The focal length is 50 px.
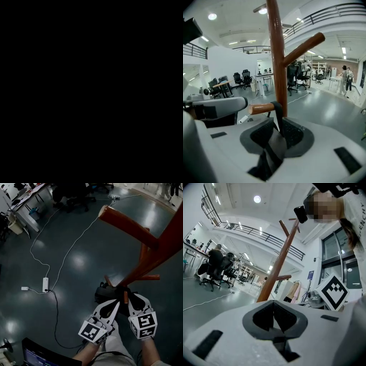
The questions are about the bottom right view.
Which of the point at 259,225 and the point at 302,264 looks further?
the point at 259,225

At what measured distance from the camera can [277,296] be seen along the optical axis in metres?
3.670

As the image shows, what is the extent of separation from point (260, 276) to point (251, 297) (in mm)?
4020

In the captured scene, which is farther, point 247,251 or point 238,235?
point 247,251

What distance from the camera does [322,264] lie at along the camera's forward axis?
81.63 inches

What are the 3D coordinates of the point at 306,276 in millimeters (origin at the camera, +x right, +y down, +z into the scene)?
(1660, 103, 2543)

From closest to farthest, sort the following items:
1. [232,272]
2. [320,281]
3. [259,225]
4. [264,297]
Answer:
[264,297], [320,281], [232,272], [259,225]

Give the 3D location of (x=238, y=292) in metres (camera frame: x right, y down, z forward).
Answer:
(-1.670, 0.841, 2.196)

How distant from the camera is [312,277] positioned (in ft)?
6.994

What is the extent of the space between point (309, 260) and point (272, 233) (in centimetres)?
309.5

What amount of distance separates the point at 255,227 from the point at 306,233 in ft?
14.424

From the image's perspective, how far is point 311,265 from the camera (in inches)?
98.23

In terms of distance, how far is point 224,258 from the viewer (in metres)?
1.106

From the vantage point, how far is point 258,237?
2.942m

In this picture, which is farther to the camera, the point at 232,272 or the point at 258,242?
the point at 258,242

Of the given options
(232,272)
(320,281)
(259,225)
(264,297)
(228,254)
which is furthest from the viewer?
(259,225)

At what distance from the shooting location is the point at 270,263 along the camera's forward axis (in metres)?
4.888

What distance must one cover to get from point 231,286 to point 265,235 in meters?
3.692

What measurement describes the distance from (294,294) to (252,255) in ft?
16.128

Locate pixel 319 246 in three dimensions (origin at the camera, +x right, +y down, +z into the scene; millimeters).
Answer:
(2591, -1594, 2356)

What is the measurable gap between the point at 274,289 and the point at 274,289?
92mm

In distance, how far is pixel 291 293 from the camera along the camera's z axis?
2179mm

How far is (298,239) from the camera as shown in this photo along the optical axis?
3.766 m
